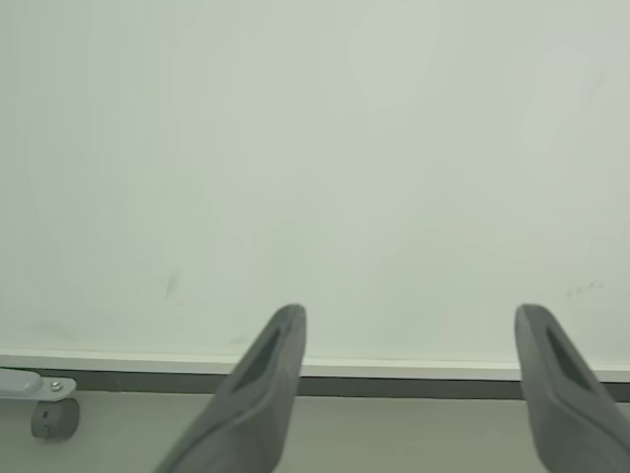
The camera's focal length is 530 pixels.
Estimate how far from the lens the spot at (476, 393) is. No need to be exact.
30 in
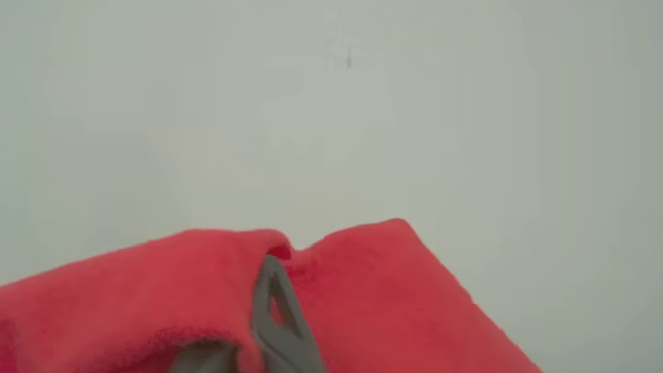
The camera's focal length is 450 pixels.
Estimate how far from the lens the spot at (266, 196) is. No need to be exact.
22 in
